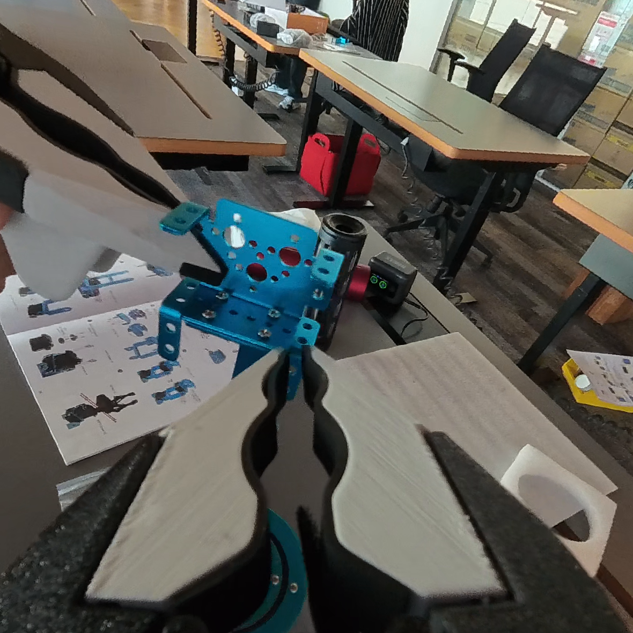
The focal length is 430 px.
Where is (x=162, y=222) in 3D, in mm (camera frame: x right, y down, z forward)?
(-51, -28, 148)

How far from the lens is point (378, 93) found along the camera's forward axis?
1949mm

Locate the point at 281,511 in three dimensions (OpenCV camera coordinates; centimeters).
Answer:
(-3.6, 20.2, 40.8)

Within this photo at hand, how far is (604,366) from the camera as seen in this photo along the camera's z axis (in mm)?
1927

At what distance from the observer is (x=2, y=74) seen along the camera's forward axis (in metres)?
0.168

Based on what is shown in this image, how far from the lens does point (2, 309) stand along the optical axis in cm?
53.6

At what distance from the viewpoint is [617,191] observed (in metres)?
1.402

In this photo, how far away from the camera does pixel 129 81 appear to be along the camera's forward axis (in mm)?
1358

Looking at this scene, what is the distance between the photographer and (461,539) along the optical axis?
67 mm

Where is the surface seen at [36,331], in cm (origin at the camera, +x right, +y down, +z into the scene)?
(-34.5, 2.5, 52.4)

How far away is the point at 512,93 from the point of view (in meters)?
2.568

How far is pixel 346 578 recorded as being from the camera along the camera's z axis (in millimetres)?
64
